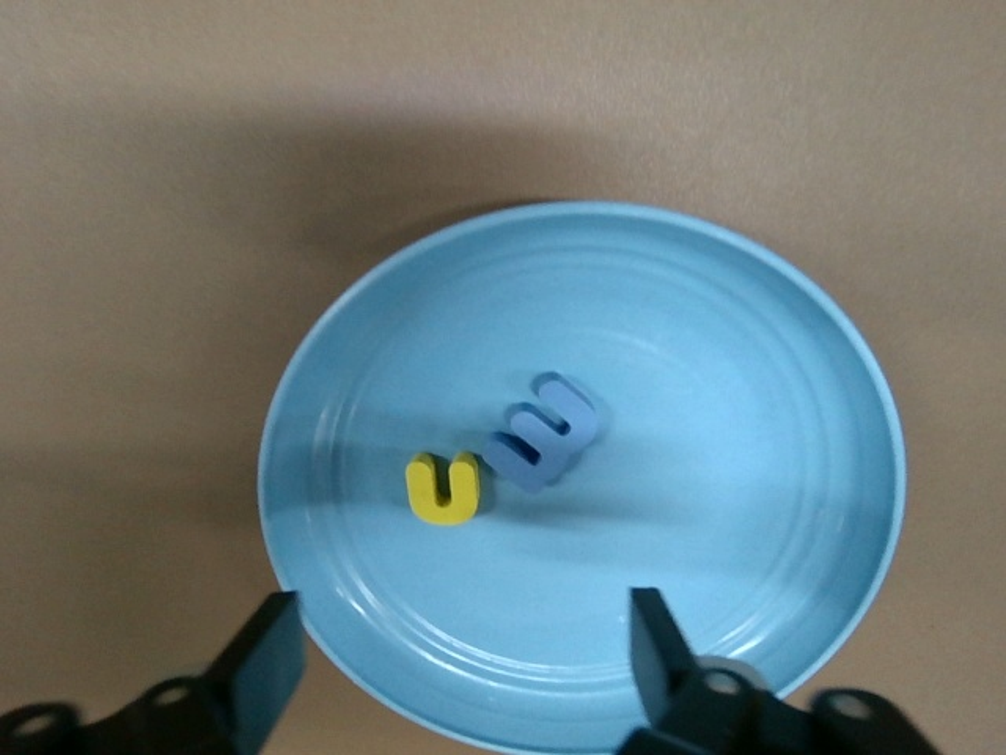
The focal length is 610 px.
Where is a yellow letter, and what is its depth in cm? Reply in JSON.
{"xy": [444, 511], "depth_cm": 20.1}
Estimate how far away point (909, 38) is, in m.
0.16
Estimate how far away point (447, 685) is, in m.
0.22
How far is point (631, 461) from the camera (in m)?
0.20
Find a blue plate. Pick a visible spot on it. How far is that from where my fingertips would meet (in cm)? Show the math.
Where the fingertips would meet: pixel (466, 601), depth ≈ 16.4 cm
Blue plate: pixel (755, 395), depth ≈ 18.8 cm
Forward = object depth - fingertip depth = 18.8 - 16.4 = 2.4 cm
Right of the fingertips ≈ 8.8 cm
Down from the fingertips ≈ -5.5 cm
Total distance = sqrt(forward^2 + right^2 + down^2) = sqrt(2.4^2 + 8.8^2 + (-5.5)^2) = 10.7 cm
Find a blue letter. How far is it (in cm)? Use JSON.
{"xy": [544, 430], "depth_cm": 19.4}
